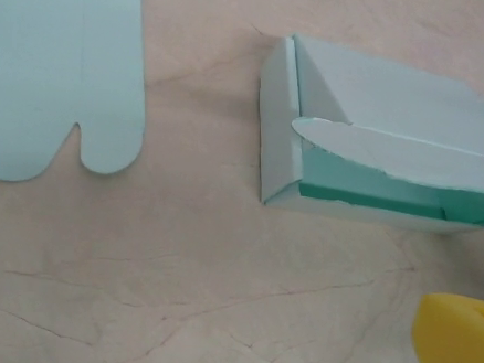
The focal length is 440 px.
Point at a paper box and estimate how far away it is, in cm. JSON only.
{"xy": [378, 139], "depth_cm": 20.6}
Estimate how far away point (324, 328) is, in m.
0.249
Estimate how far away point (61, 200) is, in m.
0.232
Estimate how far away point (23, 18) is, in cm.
26.9
